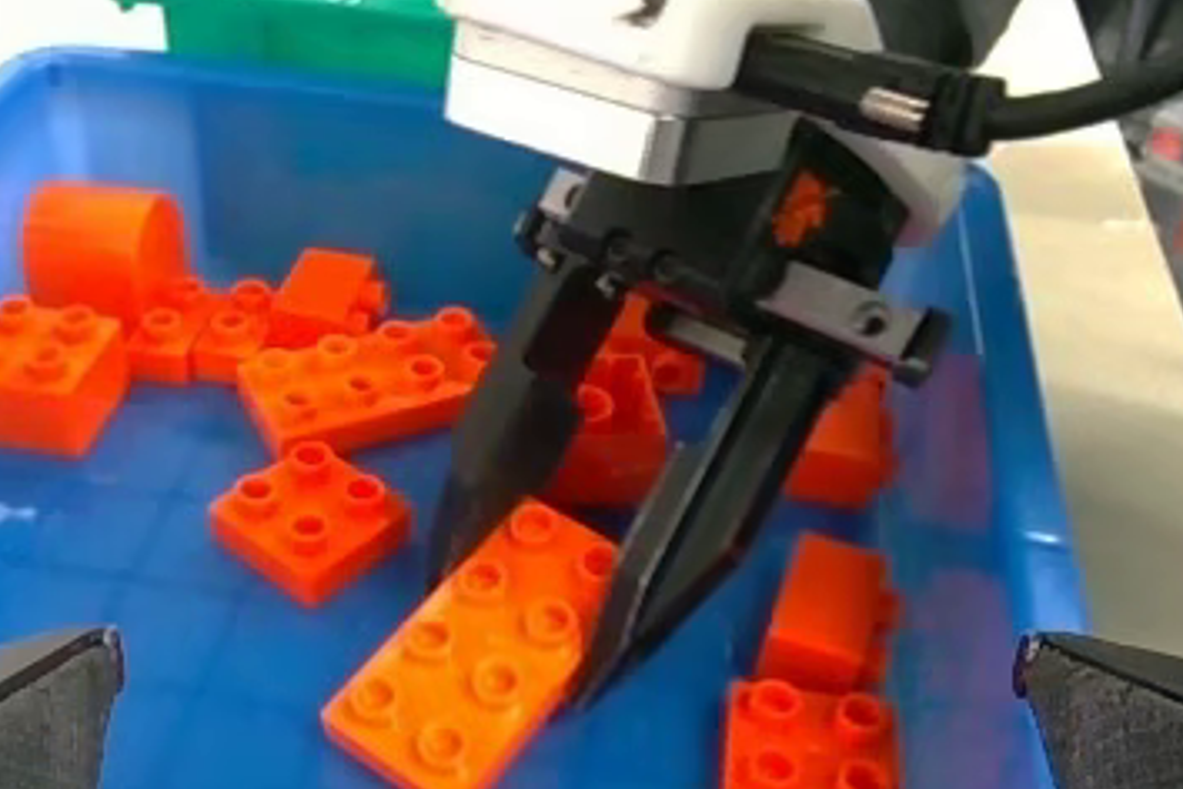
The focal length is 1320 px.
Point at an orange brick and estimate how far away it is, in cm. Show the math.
Location: (469, 677)
Edge pixels: (424, 600), (550, 710)
Span in pixels = sqrt((550 - 424)^2 + (710 - 600)^2) = 167 px
Real span: about 3.2 cm
Distance from the camera = focal length * real span / span in pixels = 1320 * 3.2 / 167 = 25.3 cm
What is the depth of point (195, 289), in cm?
32.2
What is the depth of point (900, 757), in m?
0.23
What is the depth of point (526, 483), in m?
0.26
